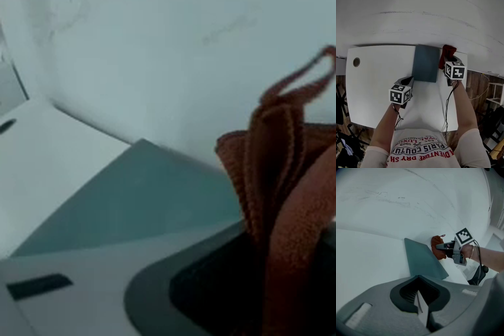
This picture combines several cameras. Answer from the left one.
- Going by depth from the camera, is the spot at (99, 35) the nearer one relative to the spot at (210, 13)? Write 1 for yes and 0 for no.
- 0
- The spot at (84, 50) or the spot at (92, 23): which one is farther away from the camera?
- the spot at (84, 50)
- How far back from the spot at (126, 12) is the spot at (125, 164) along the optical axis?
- 79 millimeters
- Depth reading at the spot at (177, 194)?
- 190 millimeters
